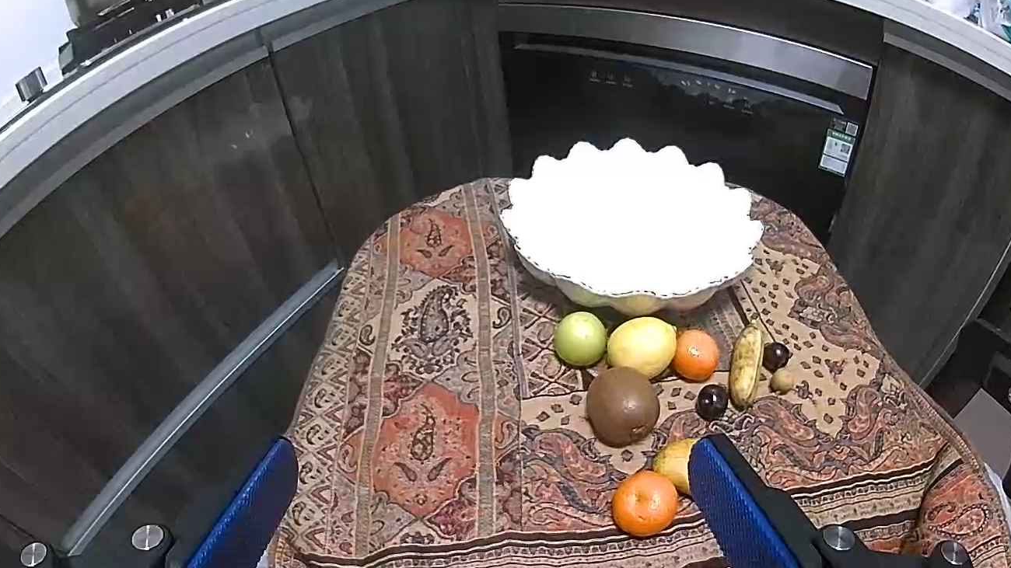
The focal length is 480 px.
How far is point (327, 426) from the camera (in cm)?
40.9
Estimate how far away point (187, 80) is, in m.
0.380
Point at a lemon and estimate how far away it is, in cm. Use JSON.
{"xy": [643, 343], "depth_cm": 38.7}
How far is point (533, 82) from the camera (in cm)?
75.3
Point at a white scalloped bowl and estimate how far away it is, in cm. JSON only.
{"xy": [634, 231], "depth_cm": 55.4}
